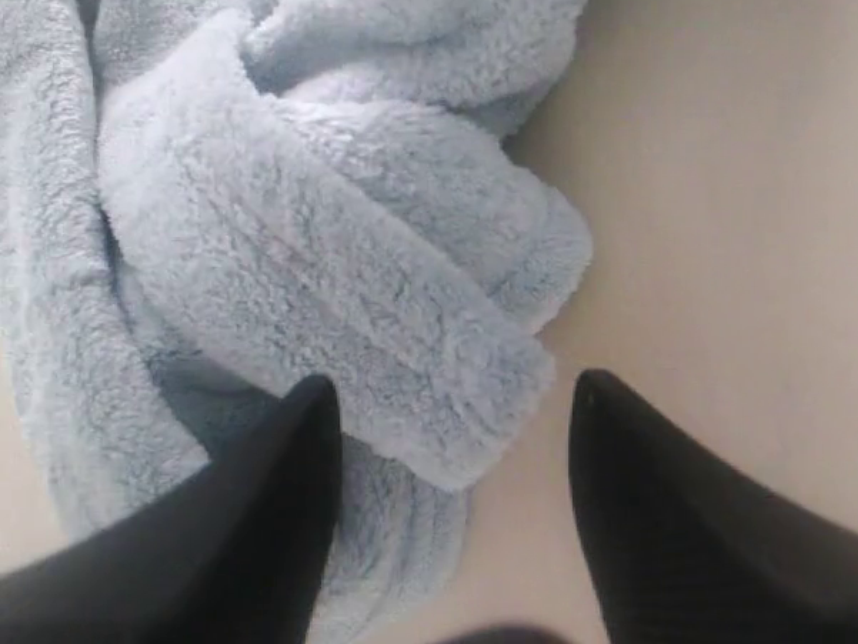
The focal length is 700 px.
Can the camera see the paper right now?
No
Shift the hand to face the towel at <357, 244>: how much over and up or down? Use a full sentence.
Relative to where the gripper currently aims, the towel at <357, 244> lies 22 mm to the left and 25 mm up.
